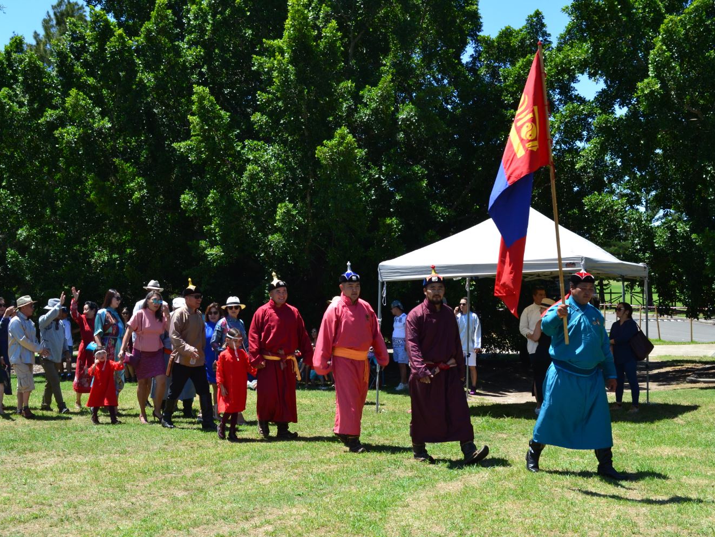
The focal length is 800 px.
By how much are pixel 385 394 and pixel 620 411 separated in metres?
4.82

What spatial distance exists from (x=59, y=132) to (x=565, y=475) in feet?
53.1

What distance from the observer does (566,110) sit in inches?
759

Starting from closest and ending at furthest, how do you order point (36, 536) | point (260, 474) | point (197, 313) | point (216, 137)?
point (36, 536) → point (260, 474) → point (197, 313) → point (216, 137)

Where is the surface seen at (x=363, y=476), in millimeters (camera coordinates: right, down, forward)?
(59, 1893, 7266)

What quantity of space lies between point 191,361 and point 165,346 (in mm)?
1416

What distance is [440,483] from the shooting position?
275 inches

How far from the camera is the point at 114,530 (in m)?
5.55

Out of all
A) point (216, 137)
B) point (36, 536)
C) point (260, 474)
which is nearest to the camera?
point (36, 536)

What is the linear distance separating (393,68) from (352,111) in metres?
1.53

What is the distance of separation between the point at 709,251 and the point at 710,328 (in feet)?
92.1

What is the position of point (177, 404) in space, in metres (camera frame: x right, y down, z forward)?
(-2.99, 2.26, 13.21)

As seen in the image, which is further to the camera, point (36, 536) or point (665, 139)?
point (665, 139)

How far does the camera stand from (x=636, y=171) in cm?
1893

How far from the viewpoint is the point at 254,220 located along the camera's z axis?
1725 centimetres

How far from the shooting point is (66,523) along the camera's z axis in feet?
18.8

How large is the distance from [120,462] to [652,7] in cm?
1576

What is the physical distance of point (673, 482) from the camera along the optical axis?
6970 millimetres

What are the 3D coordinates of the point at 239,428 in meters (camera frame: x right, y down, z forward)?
(-1.53, 2.07, 10.31)

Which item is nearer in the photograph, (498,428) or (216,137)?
(498,428)

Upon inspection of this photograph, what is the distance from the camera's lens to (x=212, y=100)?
57.8ft

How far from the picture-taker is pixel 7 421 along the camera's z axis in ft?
34.4

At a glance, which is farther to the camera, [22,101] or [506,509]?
[22,101]
